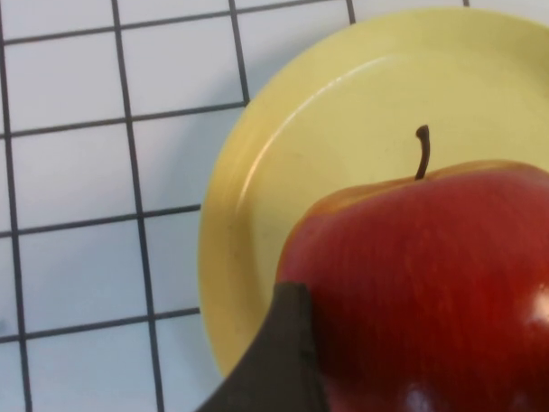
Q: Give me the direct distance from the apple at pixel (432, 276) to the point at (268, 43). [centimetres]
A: 15.9 centimetres
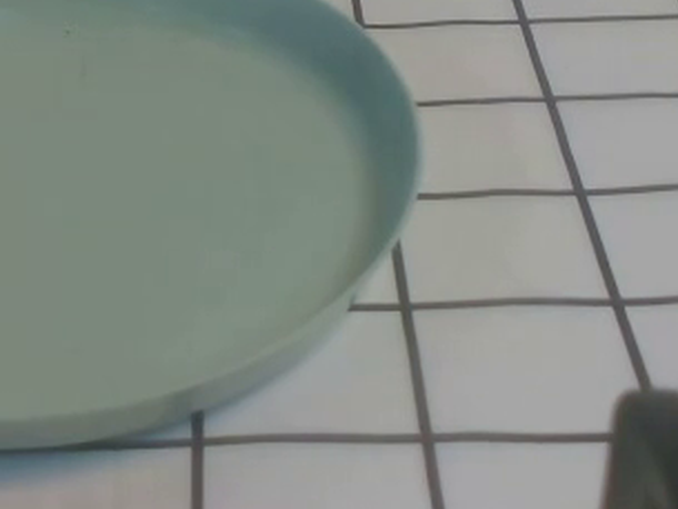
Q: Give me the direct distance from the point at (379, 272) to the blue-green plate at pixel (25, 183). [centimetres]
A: 9.6 centimetres
